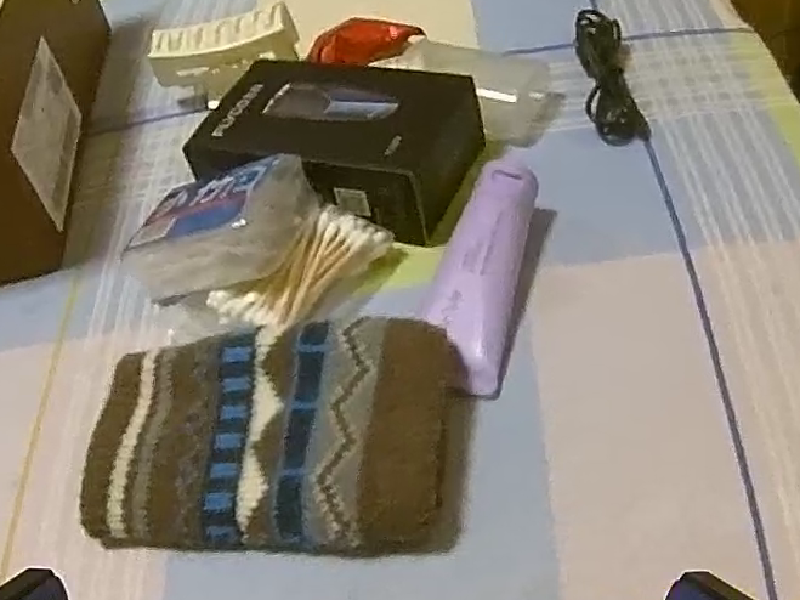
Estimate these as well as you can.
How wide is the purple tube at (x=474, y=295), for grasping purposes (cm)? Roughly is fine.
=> Approximately 3 centimeters
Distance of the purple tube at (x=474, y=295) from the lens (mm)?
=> Approximately 375 millimeters
